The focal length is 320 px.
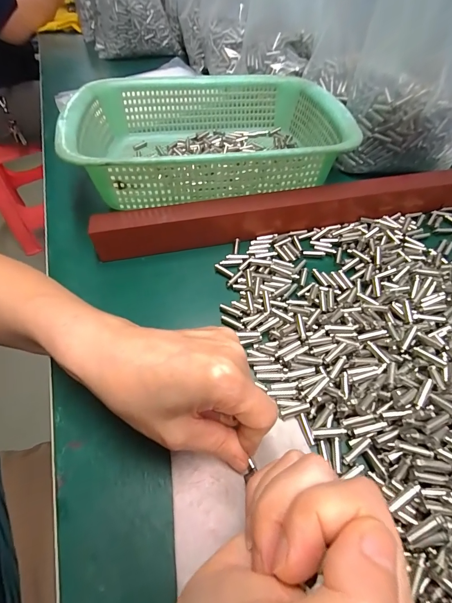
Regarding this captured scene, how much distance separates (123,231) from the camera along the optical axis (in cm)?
28.4

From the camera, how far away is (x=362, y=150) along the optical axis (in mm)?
355

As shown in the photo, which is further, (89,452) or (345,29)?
(345,29)

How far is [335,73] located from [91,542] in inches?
20.35

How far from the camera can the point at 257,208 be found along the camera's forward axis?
29.6 centimetres

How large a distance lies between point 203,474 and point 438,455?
0.438 ft

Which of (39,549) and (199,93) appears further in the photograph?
(199,93)

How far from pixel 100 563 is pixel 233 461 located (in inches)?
3.23

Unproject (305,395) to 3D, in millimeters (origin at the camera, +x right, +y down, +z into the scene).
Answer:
(54, 62, 220)

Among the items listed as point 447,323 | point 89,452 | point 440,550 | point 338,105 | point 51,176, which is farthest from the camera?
point 51,176

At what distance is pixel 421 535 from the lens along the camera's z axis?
0.17m

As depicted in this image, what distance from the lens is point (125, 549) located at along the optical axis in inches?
7.22

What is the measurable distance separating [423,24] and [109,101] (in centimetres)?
36.8

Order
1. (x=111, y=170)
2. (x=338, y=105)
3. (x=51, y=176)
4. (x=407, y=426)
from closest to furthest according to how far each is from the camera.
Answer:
(x=407, y=426) < (x=111, y=170) < (x=338, y=105) < (x=51, y=176)

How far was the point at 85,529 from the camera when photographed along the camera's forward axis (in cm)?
18.9

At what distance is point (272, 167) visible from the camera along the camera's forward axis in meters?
0.30

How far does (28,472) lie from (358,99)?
56.6 cm

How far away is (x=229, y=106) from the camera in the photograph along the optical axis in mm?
425

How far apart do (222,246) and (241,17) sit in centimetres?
47.5

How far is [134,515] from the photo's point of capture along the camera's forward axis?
0.627ft

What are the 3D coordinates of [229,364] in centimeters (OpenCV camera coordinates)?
(0.2, 3.1, 16.6)

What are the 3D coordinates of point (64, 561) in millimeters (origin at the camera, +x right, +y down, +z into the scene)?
(-83, 133, 182)
